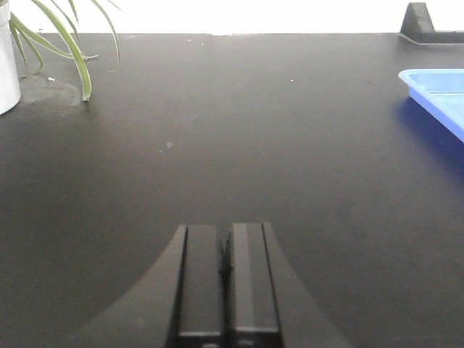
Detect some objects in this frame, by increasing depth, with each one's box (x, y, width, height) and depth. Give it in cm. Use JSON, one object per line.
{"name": "blue plastic tray", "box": [399, 69, 65, 73], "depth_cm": 55.3}
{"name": "dark gray plastic object", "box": [400, 2, 64, 42], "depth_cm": 78.5}

